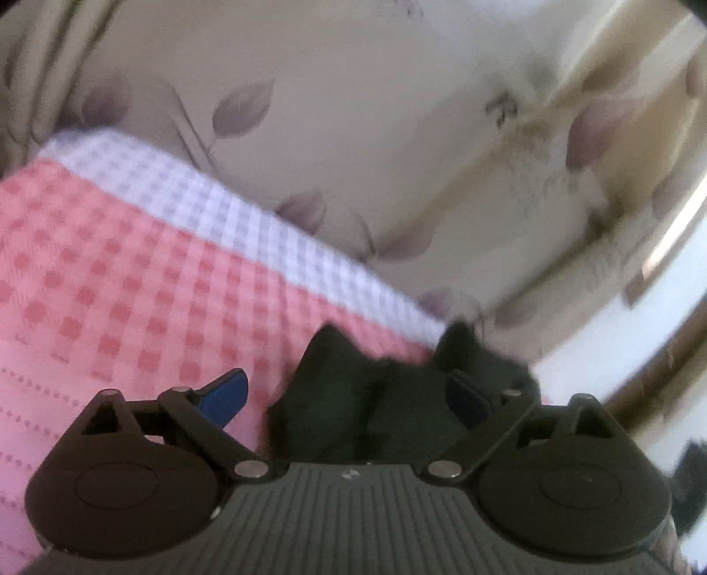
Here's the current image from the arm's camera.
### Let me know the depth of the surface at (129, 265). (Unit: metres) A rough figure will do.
Roughly 0.18 m.

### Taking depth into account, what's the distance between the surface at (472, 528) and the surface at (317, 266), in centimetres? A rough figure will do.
Somewhere around 32 cm.

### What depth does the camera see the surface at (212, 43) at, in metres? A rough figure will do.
The depth is 0.25 m.

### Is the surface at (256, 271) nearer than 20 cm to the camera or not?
Nope.

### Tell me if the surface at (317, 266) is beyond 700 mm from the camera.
Nope.

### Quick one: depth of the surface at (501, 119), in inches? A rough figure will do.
Around 13 in.

